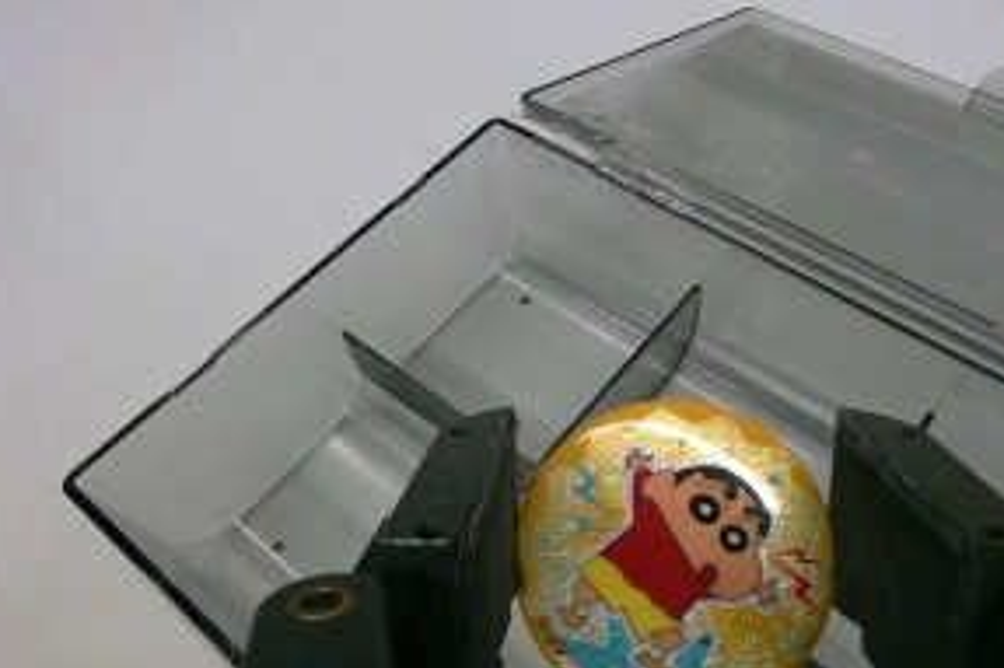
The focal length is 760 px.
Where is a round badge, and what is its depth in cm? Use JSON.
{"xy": [676, 568], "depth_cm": 8.6}
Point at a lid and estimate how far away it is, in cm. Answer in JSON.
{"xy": [932, 176], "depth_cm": 22.1}
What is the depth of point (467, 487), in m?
0.078
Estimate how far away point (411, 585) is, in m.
0.068
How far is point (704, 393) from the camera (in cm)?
18.9
